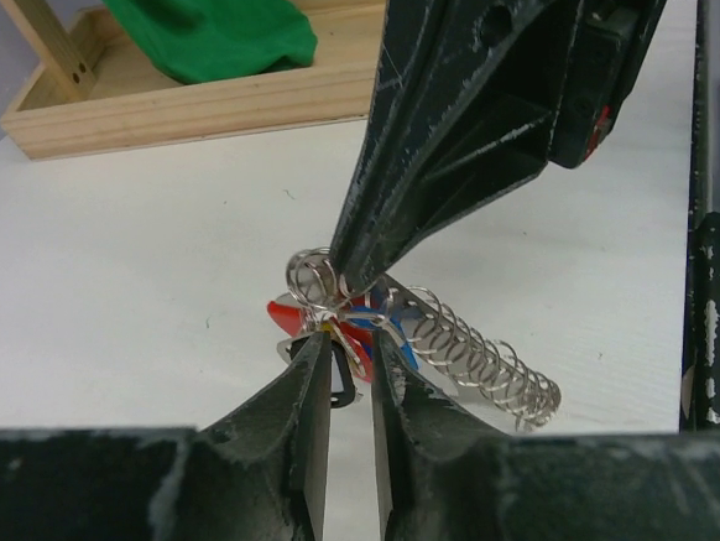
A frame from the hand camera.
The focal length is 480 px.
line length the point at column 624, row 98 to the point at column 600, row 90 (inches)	0.7
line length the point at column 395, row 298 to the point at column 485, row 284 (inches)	7.3
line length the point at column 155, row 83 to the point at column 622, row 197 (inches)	19.9
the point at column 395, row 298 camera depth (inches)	6.5
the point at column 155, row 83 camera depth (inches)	22.0
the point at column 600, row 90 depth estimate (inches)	5.3
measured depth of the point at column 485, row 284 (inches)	13.2
